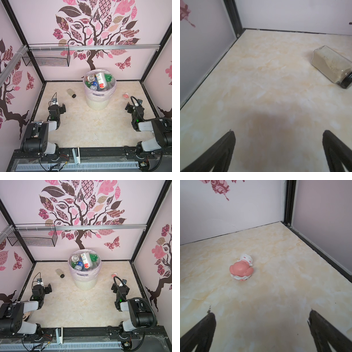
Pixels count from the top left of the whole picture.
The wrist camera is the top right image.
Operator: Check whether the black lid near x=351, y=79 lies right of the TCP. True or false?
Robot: true
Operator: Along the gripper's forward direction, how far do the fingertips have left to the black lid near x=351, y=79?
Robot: approx. 0.110 m
